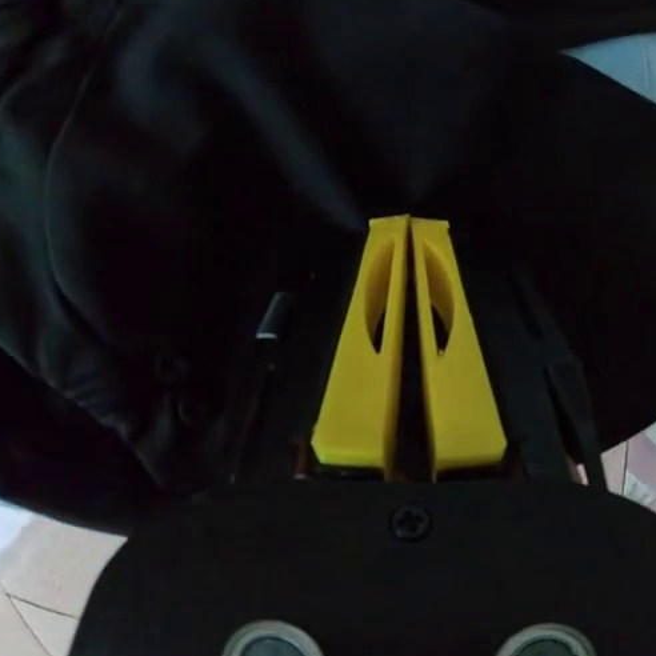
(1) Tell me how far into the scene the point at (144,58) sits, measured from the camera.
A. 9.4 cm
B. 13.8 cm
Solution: B
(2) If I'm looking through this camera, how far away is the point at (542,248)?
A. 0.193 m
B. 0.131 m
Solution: A
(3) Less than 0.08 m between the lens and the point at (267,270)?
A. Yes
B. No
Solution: B
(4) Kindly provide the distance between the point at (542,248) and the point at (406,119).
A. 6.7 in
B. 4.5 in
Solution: B
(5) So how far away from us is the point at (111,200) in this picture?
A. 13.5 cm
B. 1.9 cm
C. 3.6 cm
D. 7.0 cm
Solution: A
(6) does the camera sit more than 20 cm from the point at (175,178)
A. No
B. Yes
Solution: A
